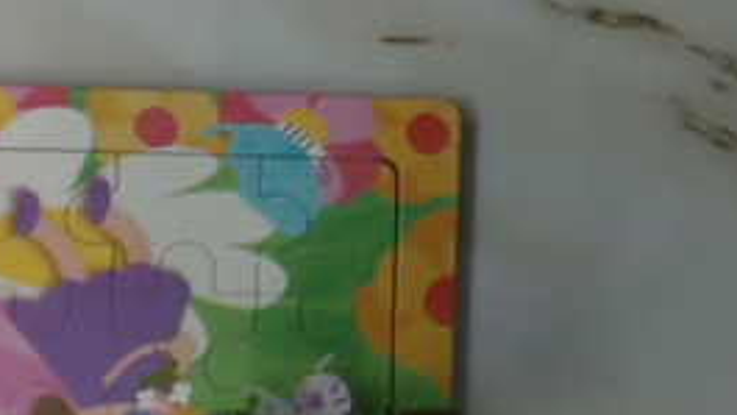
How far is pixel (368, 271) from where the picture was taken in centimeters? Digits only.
27.1

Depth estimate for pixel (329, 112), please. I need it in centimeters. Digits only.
26.8

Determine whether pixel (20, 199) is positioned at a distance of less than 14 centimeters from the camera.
No.

